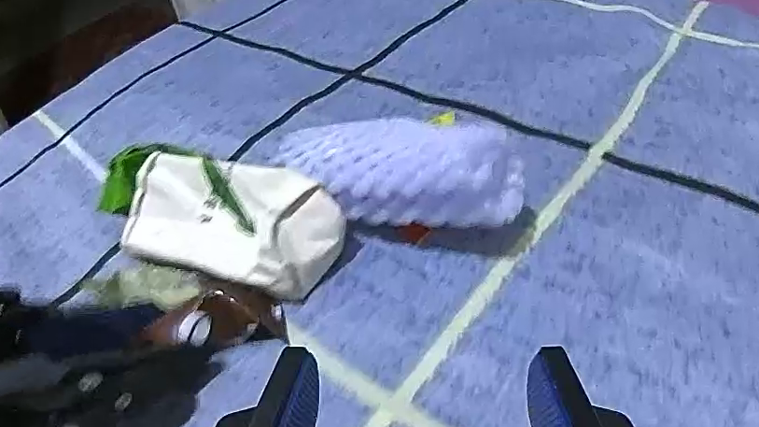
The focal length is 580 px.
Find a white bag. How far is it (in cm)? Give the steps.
Position in the image: (274, 235)
Endpoints: (220, 277), (253, 165)
Apparent size = sqrt((253 - 220)**2 + (277 - 165)**2) = 117 px
Real size ~ 4.7 cm
Depth = focal length * real size / apparent size = 580 * 4.7 / 117 = 23.3 cm
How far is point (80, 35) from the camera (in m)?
2.243
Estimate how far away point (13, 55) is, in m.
2.441
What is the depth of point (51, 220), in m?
0.293
